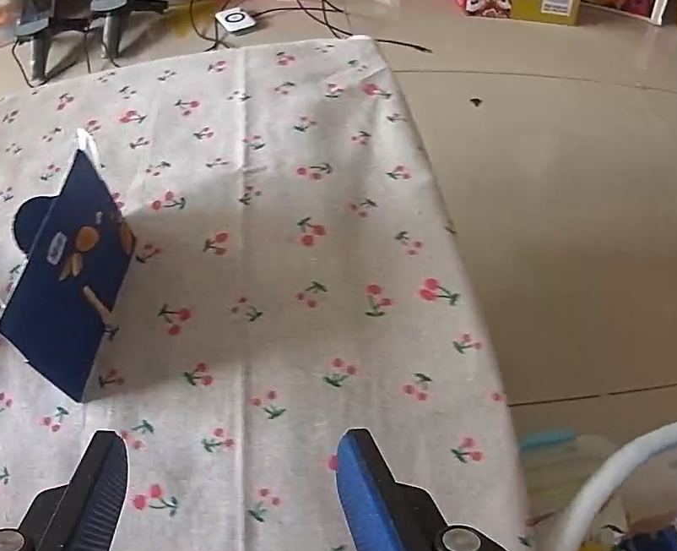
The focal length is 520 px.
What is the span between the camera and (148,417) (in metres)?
0.194

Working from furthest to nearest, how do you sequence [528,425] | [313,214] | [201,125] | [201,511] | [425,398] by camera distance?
[528,425] → [201,125] → [313,214] → [425,398] → [201,511]

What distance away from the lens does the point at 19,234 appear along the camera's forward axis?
0.155 m

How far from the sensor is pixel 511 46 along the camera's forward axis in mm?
911

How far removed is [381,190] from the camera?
0.269 meters

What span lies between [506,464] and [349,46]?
284mm

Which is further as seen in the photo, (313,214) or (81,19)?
(81,19)

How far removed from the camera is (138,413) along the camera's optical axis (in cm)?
19.5

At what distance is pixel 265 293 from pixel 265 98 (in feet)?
0.447

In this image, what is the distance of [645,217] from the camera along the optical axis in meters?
0.678

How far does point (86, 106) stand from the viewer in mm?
305

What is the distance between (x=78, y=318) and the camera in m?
0.192

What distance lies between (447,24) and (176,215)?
2.938 ft

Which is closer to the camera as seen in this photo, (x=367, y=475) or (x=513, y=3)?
(x=367, y=475)

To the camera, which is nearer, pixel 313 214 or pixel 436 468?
pixel 436 468

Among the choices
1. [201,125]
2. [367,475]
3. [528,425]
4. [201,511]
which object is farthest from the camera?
[528,425]

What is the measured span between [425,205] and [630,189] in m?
0.613

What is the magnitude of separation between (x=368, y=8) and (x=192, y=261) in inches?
36.46

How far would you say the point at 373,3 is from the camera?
3.244ft

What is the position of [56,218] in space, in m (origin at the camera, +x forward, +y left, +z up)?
(0.171, 0.103, 0.023)

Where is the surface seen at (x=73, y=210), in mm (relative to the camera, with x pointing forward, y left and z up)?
(182, 101, 27)

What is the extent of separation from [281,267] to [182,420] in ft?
0.265

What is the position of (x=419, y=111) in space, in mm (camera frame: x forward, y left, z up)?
(782, -132, 253)
